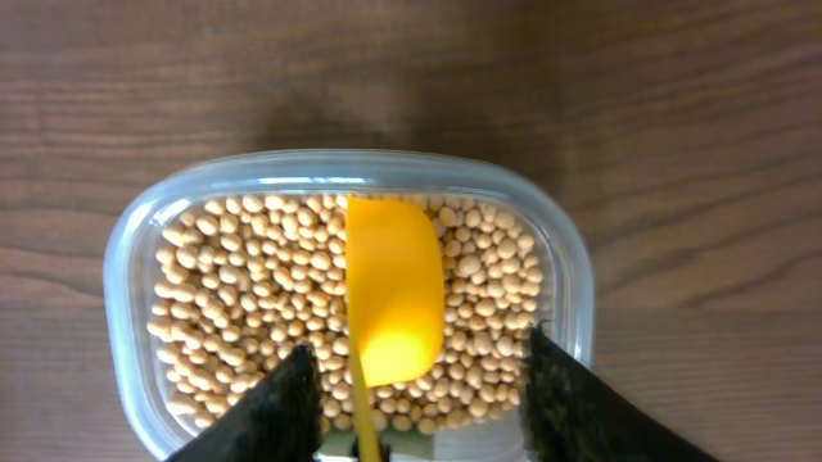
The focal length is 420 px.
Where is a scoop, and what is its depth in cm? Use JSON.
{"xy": [392, 245], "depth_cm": 13.8}
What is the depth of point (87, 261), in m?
0.22
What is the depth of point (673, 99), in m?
0.18
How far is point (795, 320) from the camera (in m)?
0.20
